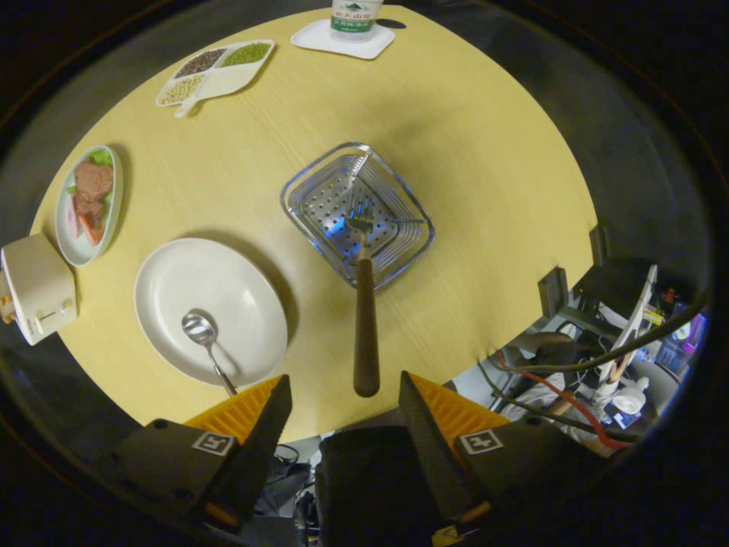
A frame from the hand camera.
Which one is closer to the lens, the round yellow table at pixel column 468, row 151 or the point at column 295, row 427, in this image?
round yellow table at pixel column 468, row 151

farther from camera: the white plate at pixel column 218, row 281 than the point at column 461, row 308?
no

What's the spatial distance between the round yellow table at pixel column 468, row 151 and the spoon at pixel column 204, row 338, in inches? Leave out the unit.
16.8

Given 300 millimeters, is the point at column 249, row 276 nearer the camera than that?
yes

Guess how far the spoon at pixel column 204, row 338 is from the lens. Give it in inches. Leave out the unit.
9.9

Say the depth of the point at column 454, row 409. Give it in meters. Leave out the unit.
0.095

